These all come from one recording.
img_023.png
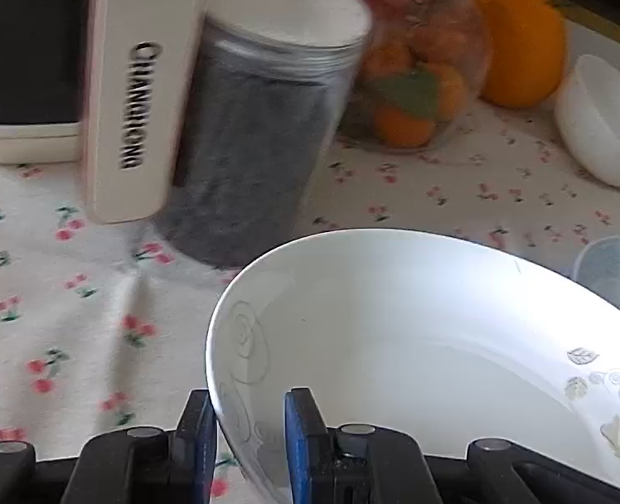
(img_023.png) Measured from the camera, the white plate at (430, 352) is 212 millimeters away.
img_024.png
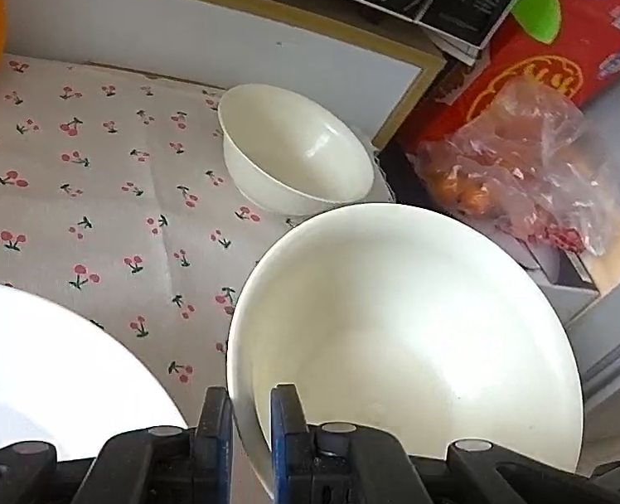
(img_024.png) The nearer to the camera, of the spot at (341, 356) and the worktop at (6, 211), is the spot at (341, 356).
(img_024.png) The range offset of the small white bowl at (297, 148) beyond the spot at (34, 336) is 223 millimeters.
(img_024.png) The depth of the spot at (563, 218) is 664 millimeters.
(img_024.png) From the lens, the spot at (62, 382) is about 223 millimeters away.
